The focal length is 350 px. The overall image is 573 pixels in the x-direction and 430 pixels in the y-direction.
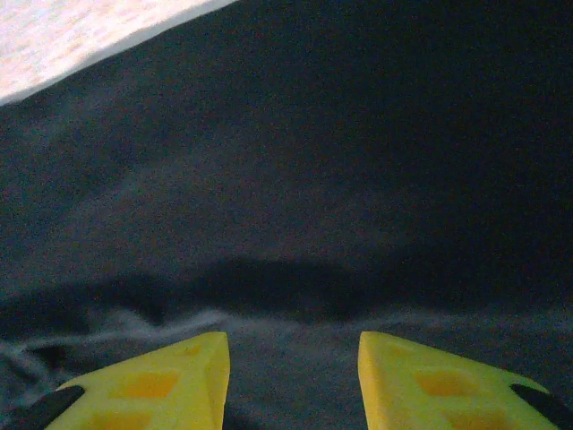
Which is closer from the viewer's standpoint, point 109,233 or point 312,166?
point 312,166

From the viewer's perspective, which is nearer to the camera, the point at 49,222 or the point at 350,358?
the point at 350,358

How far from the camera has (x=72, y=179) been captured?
17.8 centimetres

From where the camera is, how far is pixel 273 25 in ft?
0.39

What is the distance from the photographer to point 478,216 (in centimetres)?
11.2

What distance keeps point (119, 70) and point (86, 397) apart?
0.13 metres

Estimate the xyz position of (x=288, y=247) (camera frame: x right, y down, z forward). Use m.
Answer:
(0.000, 0.012, 0.142)

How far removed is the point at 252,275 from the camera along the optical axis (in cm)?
15.2

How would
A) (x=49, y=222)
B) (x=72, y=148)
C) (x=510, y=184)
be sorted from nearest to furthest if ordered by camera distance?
1. (x=510, y=184)
2. (x=72, y=148)
3. (x=49, y=222)

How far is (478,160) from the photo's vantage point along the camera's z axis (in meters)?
0.11

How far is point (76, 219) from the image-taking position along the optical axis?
18.6 centimetres

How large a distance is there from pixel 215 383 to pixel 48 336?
18.1 cm

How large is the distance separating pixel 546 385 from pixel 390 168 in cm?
9.3

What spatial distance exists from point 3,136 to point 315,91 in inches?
7.08

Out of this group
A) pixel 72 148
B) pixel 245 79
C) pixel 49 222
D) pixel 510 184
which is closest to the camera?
pixel 510 184

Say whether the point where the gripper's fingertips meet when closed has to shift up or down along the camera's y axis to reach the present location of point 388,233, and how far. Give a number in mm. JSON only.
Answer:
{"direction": "up", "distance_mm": 29}

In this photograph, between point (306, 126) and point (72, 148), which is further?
point (72, 148)

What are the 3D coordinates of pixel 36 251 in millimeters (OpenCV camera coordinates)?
(-152, 20, 210)

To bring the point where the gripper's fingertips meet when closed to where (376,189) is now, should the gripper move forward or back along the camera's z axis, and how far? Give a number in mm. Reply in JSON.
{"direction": "forward", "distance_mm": 29}

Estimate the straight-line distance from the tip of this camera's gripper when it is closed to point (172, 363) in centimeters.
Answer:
3.3

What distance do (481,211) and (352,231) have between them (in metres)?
0.04

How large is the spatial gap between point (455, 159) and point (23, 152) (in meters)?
0.21

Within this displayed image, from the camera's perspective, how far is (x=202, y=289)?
0.17 meters

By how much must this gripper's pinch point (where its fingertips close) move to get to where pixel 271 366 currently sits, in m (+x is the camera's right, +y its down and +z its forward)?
(-0.009, 0.035, 0.072)

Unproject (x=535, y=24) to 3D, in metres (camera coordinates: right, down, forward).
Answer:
(0.066, -0.052, 0.093)

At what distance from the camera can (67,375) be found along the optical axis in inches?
9.22

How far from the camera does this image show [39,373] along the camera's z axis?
0.23 m
